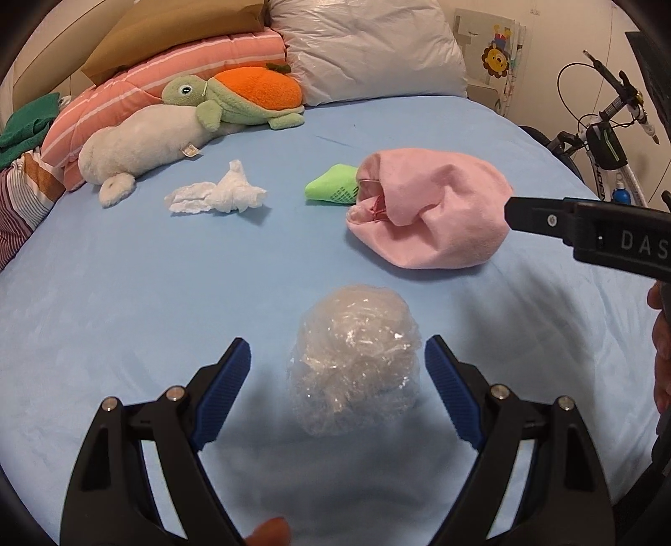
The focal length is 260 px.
Q1. Is the pink cloth at 436,210 in front of the crumpled white tissue at 218,195, as seen from the camera? (yes/no)
A1. yes

Q2. Along the viewing direction, how far away is the white plush toy at 141,145? [centimetres]
A2. 26.3

Q3. Along the viewing direction, how far away is the spot at 330,190? [centimetres]
A3. 23.5

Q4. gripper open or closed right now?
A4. Open

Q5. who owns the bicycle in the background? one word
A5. Unknown

Q6. Is the turtle toy at 239,99 located more distant from the camera compared to point 278,463? (yes/no)
A6. yes

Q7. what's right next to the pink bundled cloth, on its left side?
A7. A bright green item is right next to the pink cloth on its left.

